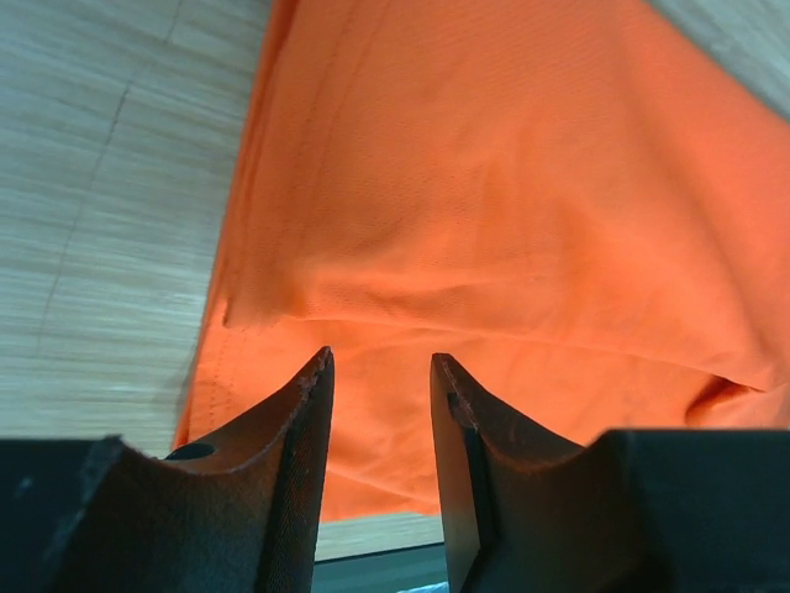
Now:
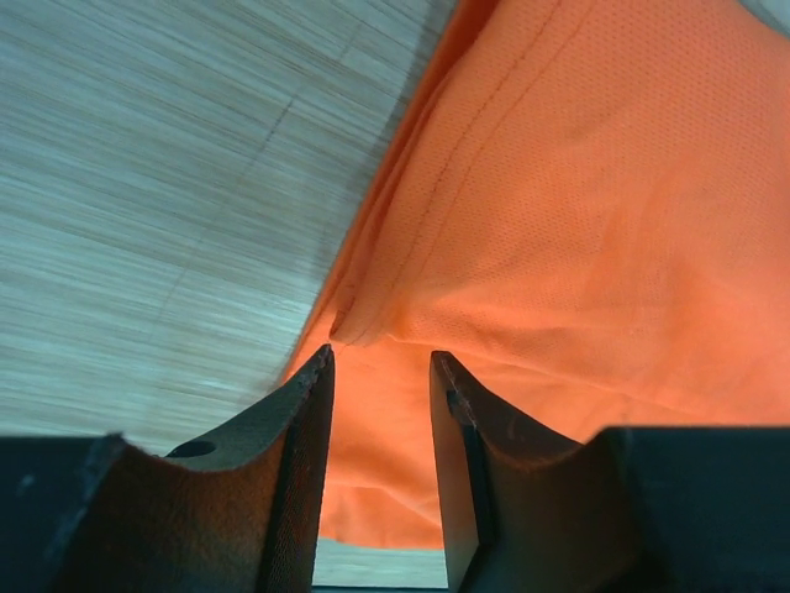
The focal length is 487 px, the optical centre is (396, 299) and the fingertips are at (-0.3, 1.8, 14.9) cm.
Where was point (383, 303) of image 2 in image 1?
[271, 284]
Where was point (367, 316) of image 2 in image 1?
[257, 300]
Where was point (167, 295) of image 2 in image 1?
[45, 305]
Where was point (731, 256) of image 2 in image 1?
[608, 196]
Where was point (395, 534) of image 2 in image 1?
[347, 504]
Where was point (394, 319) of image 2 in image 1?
[288, 299]
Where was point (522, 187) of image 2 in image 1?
[388, 151]
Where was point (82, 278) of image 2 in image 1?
out of view
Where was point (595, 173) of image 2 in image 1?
[457, 130]
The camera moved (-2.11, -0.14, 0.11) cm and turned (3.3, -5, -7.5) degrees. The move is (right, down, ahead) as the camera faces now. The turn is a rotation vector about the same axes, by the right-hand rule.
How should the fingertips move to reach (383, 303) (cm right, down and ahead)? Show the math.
Same point in image 1: (271, 284)
Lens distortion: small
Without the rotation = (271, 284) rotated by (-3.3, 5, 7.5) degrees = (317, 299)
Shift in x = 317 - 383 = -66 px
Pixels from centre = 317 - 396 = -79 px
Depth = (focal length × move right - pixels from centre × move ahead) / shift = (487 × (-2.11) - (-79) × 0.11) / (-66) = (-1027.57 - (-8.69)) / (-66) = -1018.88 / (-66) = 15.4 cm
Right of the camera = (x - centre x) × depth / focal length = (383 - 396) × 15.4 / 487 = -0.4 cm
Down from the camera = (y - centre y) × depth / focal length = (303 - 299) × 15.4 / 487 = 0.1 cm
From the fingertips = (right, down, depth) - fingertips = (-0.4, 0.1, 15.4) - (-0.3, 1.8, 14.9) = (-0.1, -1.7, 0.5) cm
Between the fingers? no
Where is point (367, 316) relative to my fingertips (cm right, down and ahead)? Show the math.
Same point in image 1: (257, 300)
Lens distortion: small
Without the rotation = (257, 300) rotated by (-3.3, 5, 7.5) degrees = (301, 313)
Shift in x = 301 - 367 = -66 px
Pixels from centre = 301 - 396 = -95 px
Depth = (focal length × move right - pixels from centre × move ahead) / shift = (487 × (-2.11) - (-95) × 0.11) / (-66) = (-1027.57 - (-10.45)) / (-66) = -1017.12 / (-66) = 15.4 cm
Right of the camera = (x - centre x) × depth / focal length = (367 - 396) × 15.4 / 487 = -0.9 cm
Down from the camera = (y - centre y) × depth / focal length = (316 - 299) × 15.4 / 487 = 0.5 cm
From the fingertips = (right, down, depth) - fingertips = (-0.9, 0.5, 15.4) - (-0.3, 1.8, 14.9) = (-0.6, -1.3, 0.5) cm
Between the fingers? maybe
